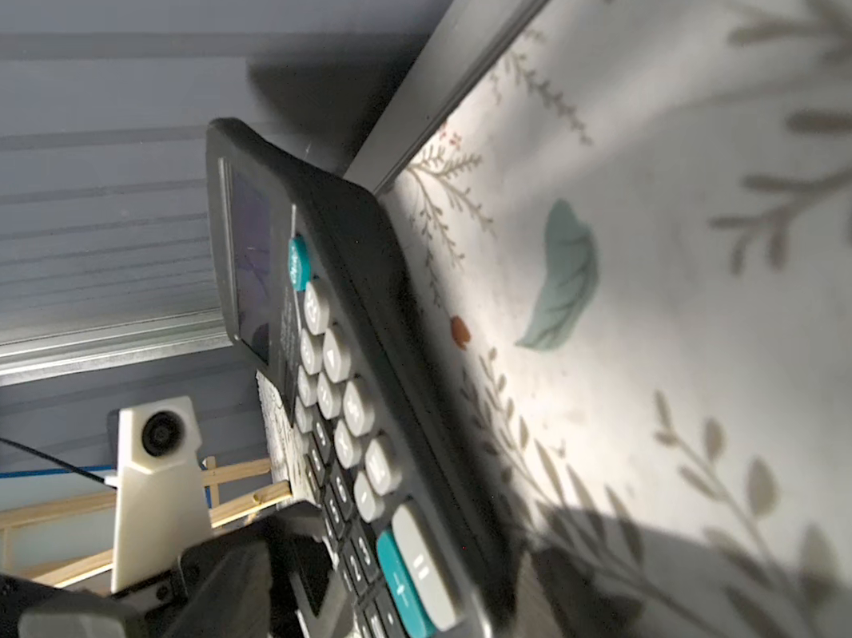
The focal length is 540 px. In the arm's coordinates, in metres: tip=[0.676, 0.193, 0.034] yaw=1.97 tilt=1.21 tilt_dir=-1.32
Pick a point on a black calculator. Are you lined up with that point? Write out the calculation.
Black calculator: at (379, 465)
Where the gripper would land if lowered straight down: (448, 563)
Gap right in the image ≈ -0.018 m
Gap up in the image ≈ 0.009 m
Image right, in the arm's axes = (cos(yaw), sin(yaw)) = (cos(1.97), sin(1.97)) = (-0.389, 0.921)
Image up, in the arm's axes = (-sin(yaw), cos(yaw)) = (-0.921, -0.389)
Move = gap right × image right + gap up × image up = -0.018 × (-0.389, 0.921) + 0.009 × (-0.921, -0.389) = (-0.001, -0.020) m
New position = tip + move = (0.676, 0.193) + (-0.001, -0.020) = (0.675, 0.173) m
Distance to move = √((-0.001)² + (-0.020)²) = 0.02002 m
Lined up (within 0.02 m)? 0.02002 ≥ 0.02, so no
